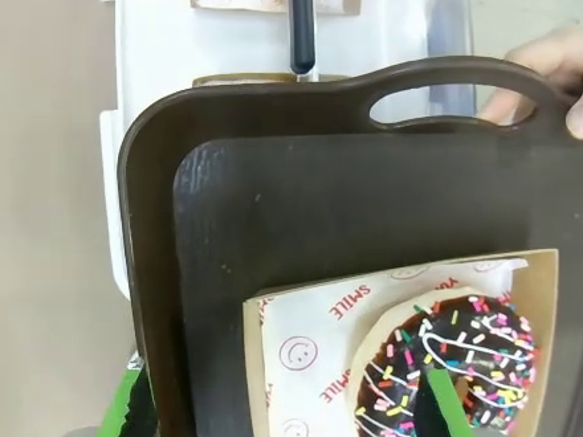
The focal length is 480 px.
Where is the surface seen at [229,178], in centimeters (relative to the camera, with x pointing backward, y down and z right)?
(-18.0, -1.5, -2.3)

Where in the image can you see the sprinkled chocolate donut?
[488,351]

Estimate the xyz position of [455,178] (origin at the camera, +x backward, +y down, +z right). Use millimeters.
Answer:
(-217, -20, 77)

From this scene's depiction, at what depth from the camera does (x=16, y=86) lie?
1.255 ft

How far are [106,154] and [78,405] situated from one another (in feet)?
0.864

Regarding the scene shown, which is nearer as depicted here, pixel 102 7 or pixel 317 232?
pixel 317 232

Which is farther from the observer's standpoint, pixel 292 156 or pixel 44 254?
pixel 44 254

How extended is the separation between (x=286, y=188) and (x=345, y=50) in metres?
0.257

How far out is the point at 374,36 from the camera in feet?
1.326

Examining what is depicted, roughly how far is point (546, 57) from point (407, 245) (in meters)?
0.127

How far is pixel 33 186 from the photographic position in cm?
40.1

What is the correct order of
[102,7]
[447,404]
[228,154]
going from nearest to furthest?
[447,404], [228,154], [102,7]

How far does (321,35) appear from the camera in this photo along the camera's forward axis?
0.398 meters

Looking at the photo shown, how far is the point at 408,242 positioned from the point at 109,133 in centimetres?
28.1

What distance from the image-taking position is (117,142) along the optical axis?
39.3 centimetres

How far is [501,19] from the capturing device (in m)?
1.238

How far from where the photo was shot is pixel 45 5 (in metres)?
0.374

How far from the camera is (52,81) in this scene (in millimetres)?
388
